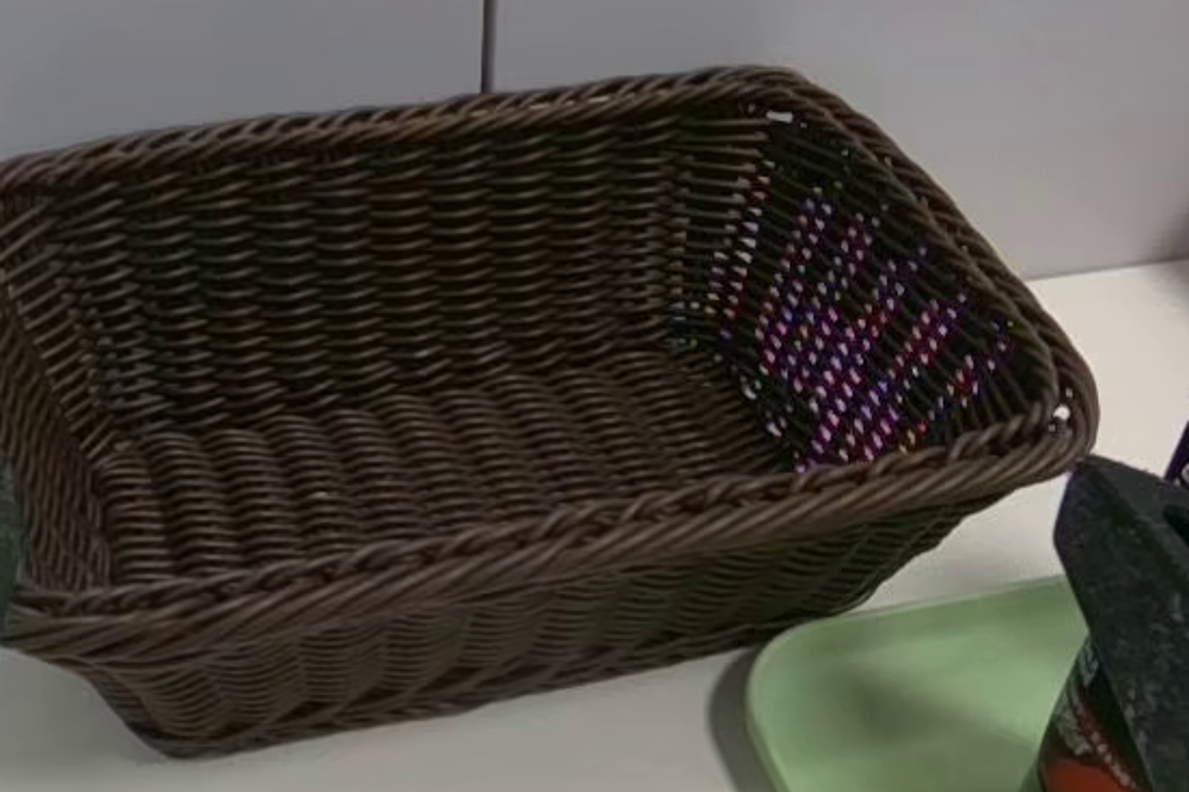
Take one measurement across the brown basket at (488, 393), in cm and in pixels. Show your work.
Actual size ≈ 18.8 cm
Edges: (447, 101), (552, 685)
Apparent size = √((552 - 447)² + (685 - 101)²) = 593 px
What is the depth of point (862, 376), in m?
0.44
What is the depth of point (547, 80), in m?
0.46
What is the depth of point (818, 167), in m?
0.45
